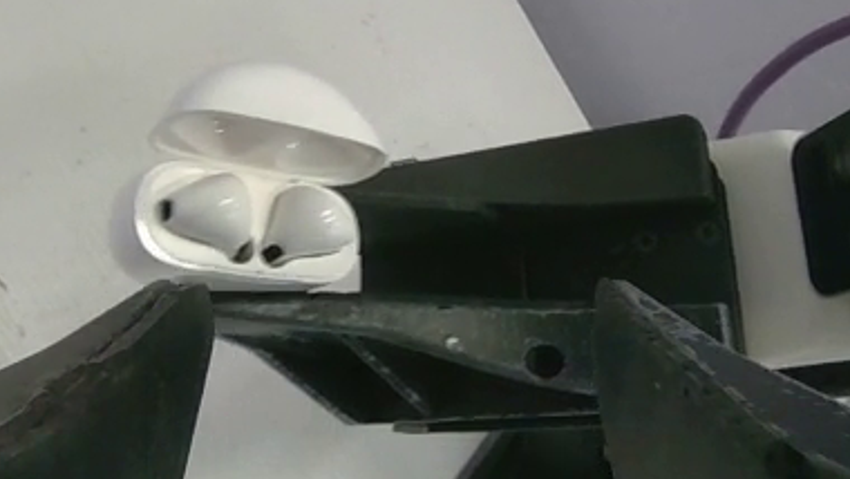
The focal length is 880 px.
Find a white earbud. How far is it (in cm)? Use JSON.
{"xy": [312, 227], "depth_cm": 16.5}
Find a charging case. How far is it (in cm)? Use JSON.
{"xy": [271, 126], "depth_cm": 15.7}
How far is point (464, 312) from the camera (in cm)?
19.2
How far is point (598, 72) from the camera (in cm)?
75.8
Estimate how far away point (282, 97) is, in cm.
15.8
